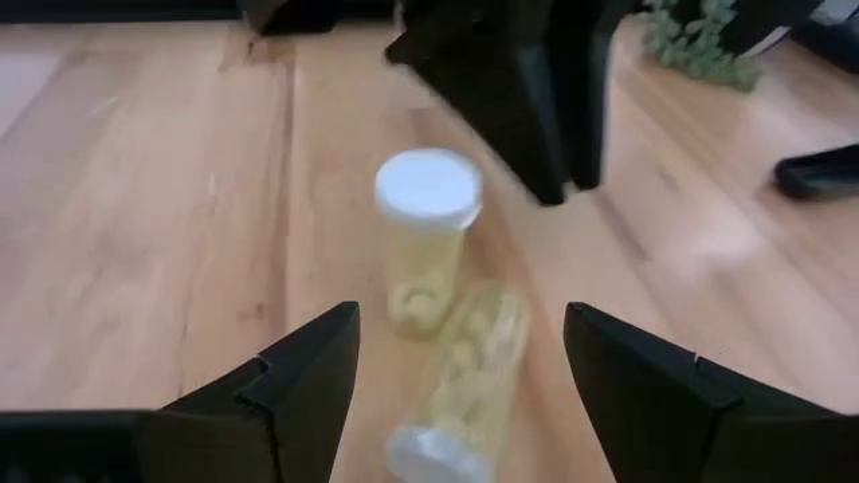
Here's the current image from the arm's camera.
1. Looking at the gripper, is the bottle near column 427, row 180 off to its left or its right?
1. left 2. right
1. left
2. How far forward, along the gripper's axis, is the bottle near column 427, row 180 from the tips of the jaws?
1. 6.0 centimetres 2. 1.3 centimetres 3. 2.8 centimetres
2. 1.3 centimetres
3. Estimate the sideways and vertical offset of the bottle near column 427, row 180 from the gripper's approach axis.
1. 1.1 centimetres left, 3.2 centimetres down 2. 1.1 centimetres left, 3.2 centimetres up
2. 1.1 centimetres left, 3.2 centimetres up
